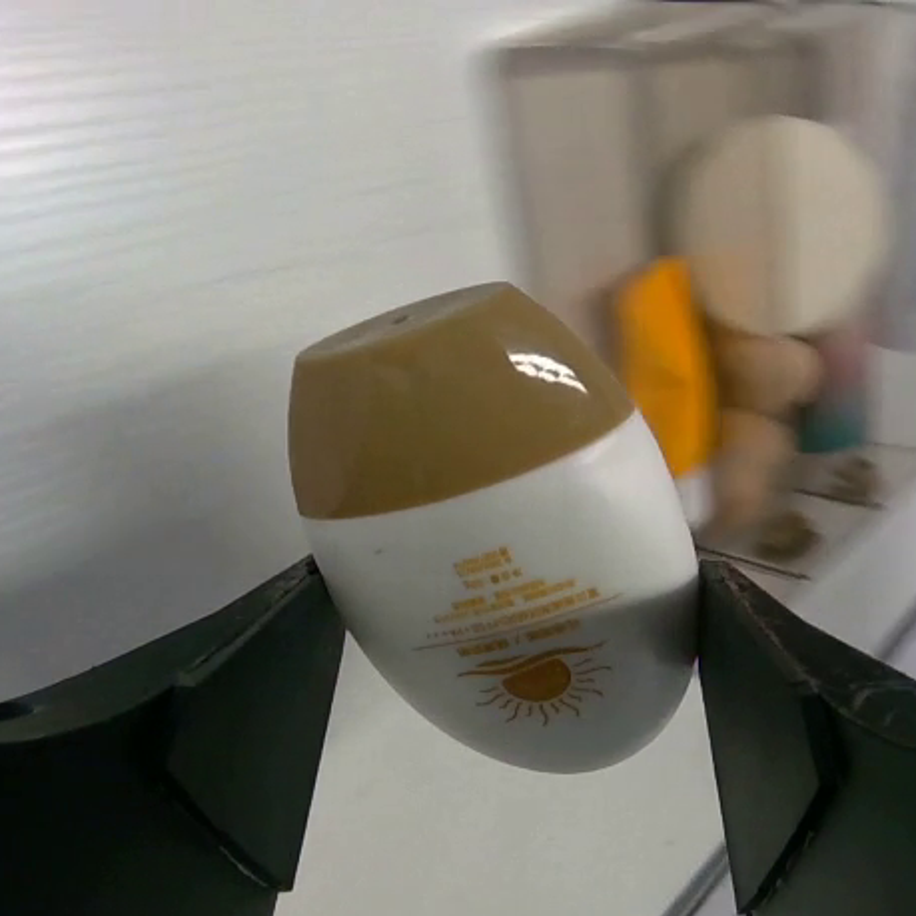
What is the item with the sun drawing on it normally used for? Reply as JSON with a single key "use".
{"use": "protecting skin from the sun"}

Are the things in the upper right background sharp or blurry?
Blurry

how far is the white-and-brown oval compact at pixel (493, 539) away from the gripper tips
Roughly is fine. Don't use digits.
three centimetres

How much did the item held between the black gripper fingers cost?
The photo doesn't show what it cost, so I can't tell.

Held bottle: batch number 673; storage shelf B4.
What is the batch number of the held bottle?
Batch number 673

